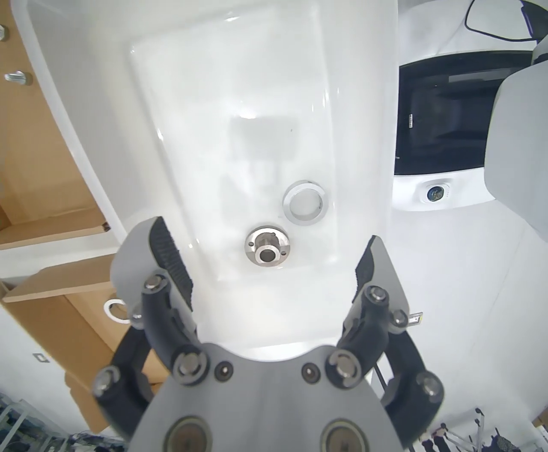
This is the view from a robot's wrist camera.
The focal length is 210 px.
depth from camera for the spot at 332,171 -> 218 mm
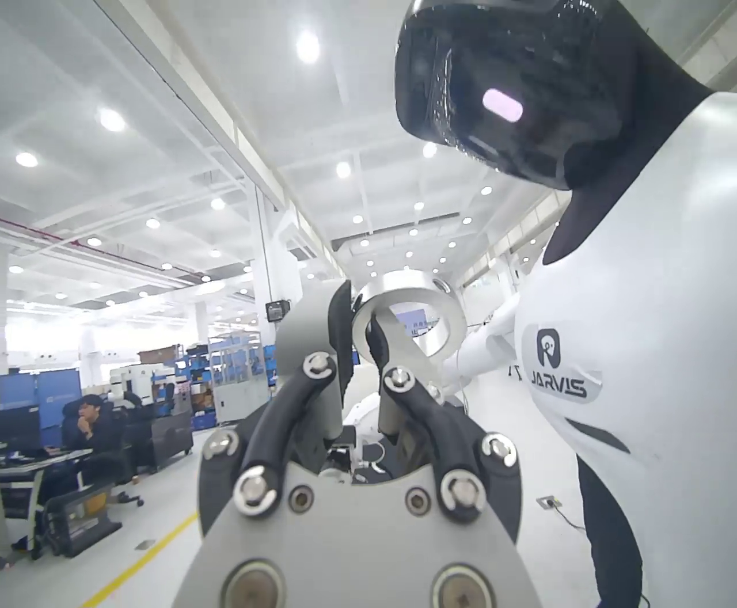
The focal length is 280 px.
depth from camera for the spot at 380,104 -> 4330 mm
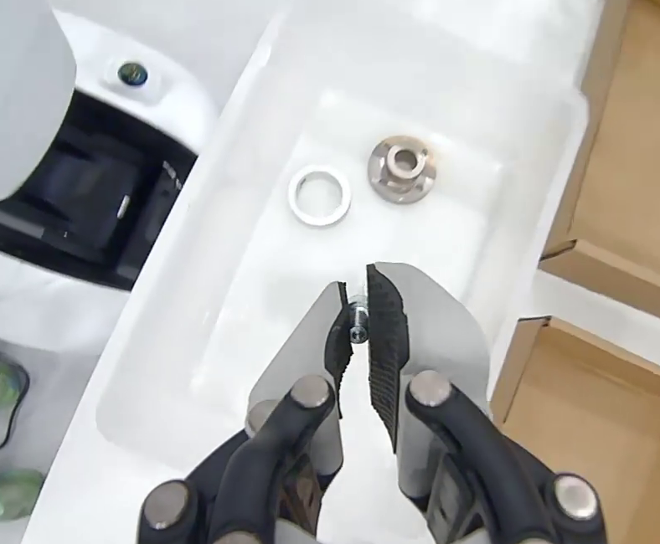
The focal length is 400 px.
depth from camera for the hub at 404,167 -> 318 mm
